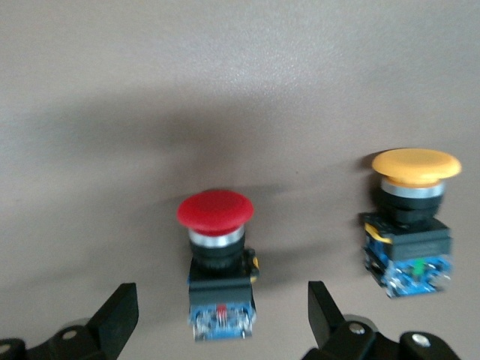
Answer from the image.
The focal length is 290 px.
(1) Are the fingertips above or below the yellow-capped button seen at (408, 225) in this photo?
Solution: The fingertips appear below the yellow-capped button seen at (408, 225) in the photo.
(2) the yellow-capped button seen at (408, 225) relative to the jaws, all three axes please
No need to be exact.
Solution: Go 10 cm to the right, 4 cm up and 1 cm back.
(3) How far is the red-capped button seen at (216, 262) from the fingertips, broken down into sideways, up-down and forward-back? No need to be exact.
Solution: 0 cm to the left, 2 cm up and 1 cm back, gripper frame.
